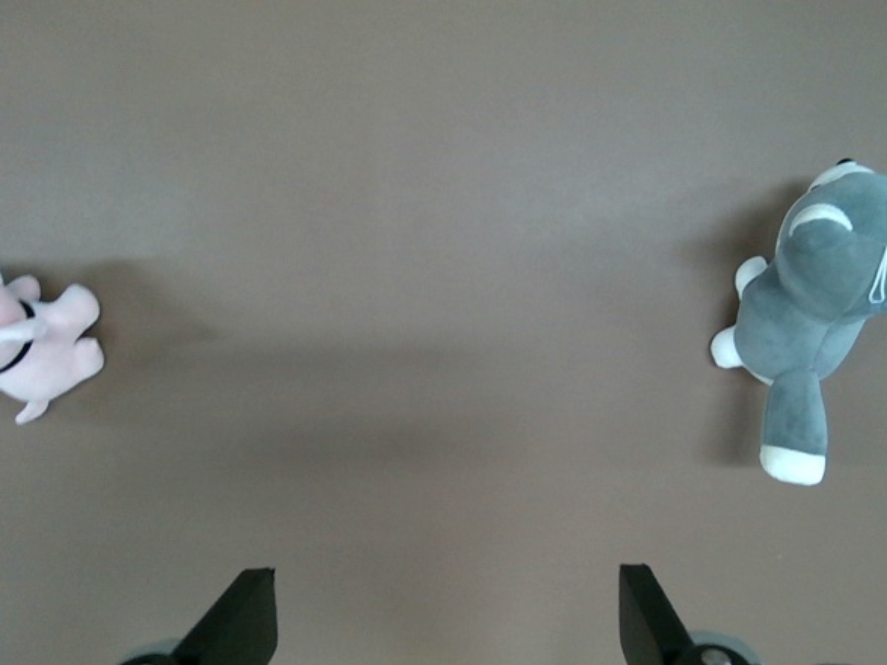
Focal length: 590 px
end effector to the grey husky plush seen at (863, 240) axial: 27 centimetres
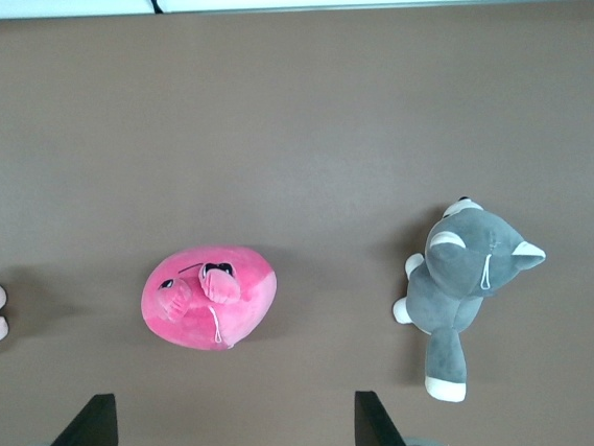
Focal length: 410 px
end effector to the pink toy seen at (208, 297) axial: 31 centimetres
